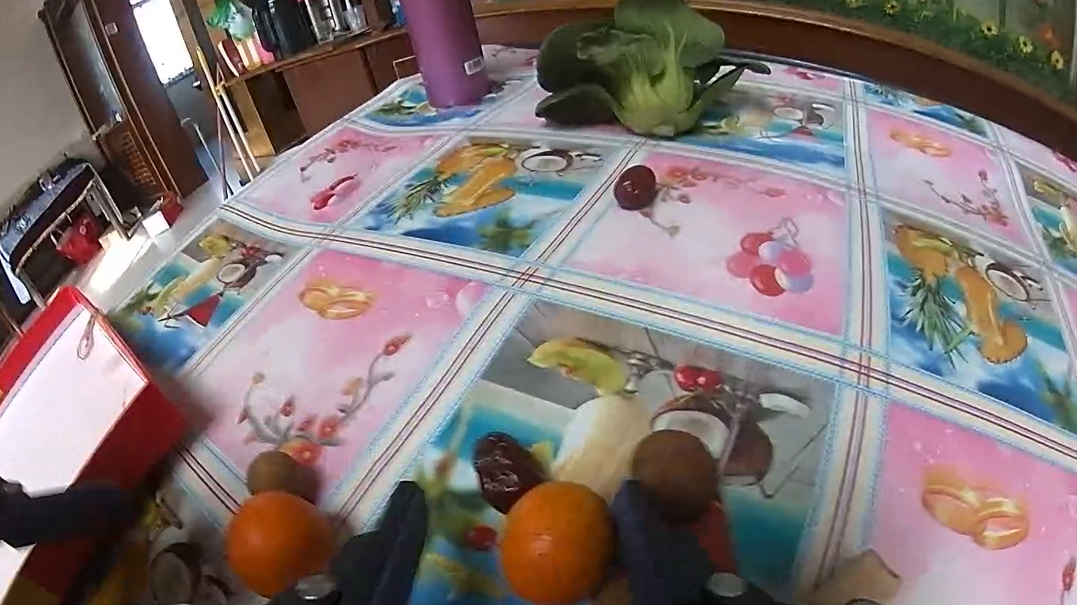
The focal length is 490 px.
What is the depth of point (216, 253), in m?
0.29
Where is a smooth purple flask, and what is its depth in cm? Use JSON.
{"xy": [444, 2], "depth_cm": 33.1}
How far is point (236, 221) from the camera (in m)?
0.32
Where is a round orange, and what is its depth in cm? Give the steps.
Location: (559, 544)
Opposite edges: (498, 544), (615, 544)
Apparent size = 615 − 498 = 117 px
Real size ≈ 2.7 cm
Depth = focal length × real size ÷ apparent size = 490 × 2.7 ÷ 117 = 11.3 cm
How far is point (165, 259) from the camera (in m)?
0.30
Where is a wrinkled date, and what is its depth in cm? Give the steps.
Location: (503, 469)
Opposite edges: (478, 487), (527, 447)
Apparent size = √((527 − 478)² + (487 − 447)²) = 63 px
Real size ≈ 1.8 cm
Depth = focal length × real size ÷ apparent size = 490 × 1.8 ÷ 63 = 14.0 cm
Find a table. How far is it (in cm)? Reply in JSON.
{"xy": [804, 243], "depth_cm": 19.7}
